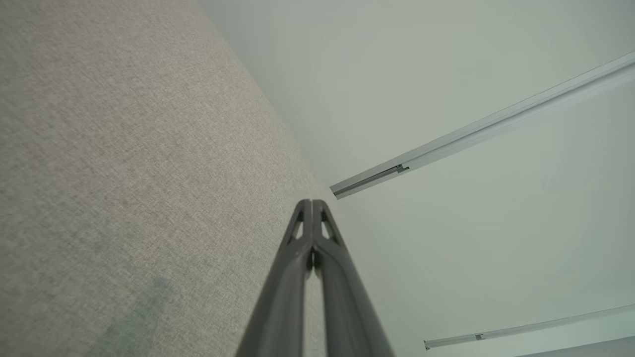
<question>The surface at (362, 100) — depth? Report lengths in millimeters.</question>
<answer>About 643 mm.</answer>
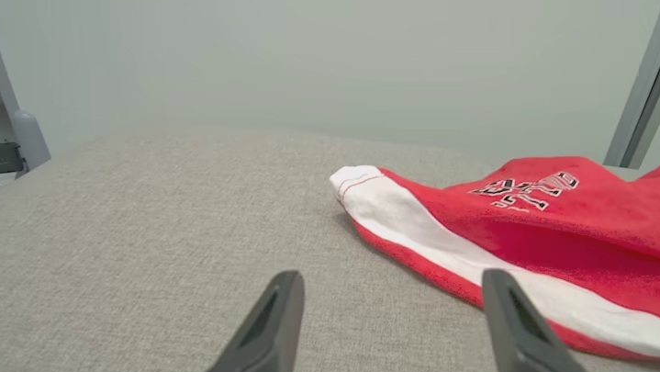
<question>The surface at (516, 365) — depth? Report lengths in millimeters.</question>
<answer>About 72 mm.</answer>
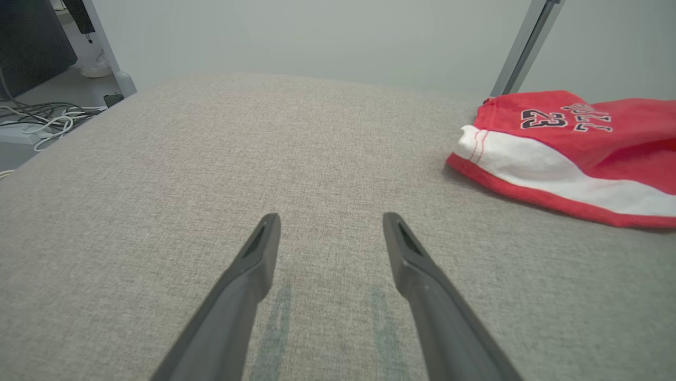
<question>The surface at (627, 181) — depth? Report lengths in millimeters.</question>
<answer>About 183 mm.</answer>
